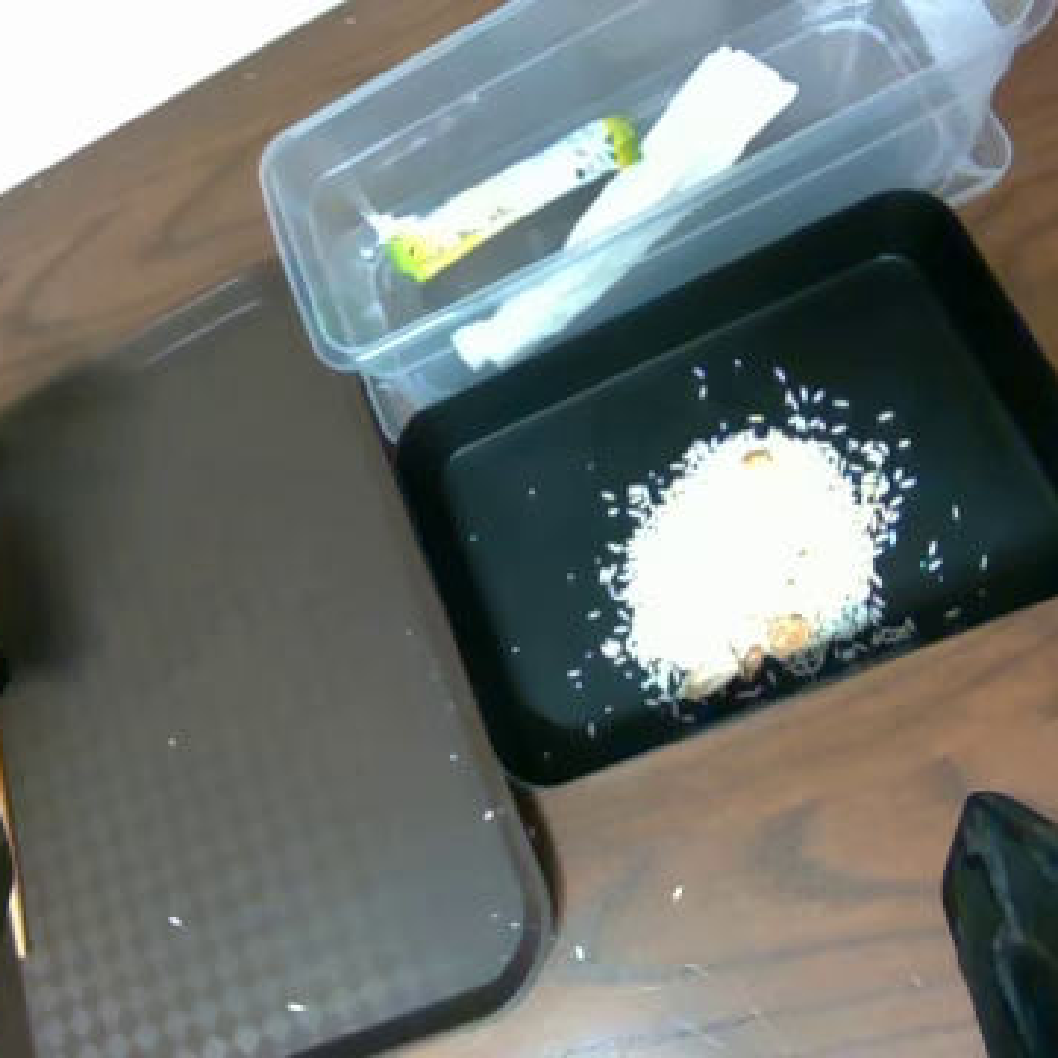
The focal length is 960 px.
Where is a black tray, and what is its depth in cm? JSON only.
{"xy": [862, 307], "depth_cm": 44.3}
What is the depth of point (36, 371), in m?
0.60
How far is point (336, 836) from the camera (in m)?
0.46
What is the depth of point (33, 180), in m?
0.64
